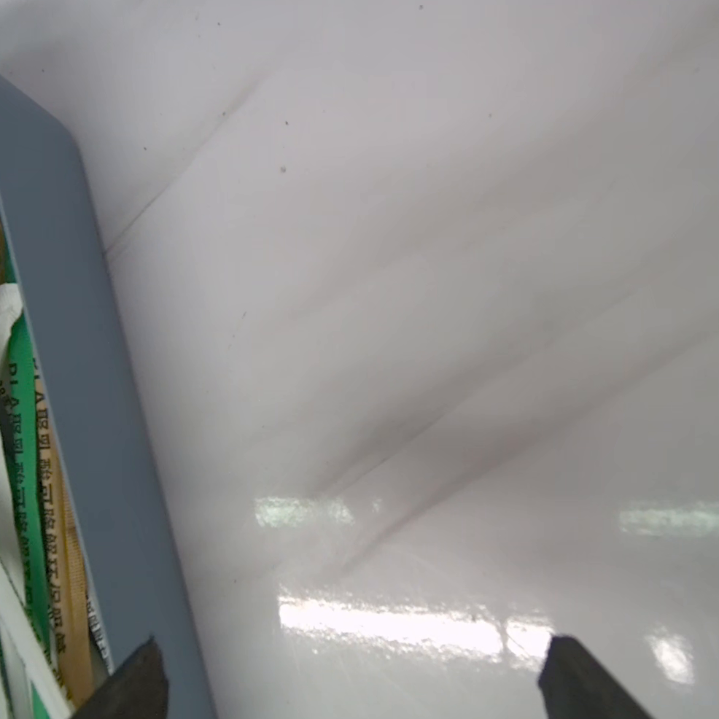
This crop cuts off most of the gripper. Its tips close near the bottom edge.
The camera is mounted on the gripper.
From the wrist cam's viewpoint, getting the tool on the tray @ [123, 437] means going up.
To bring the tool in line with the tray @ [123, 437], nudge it left.
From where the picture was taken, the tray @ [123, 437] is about 15 centimetres away.
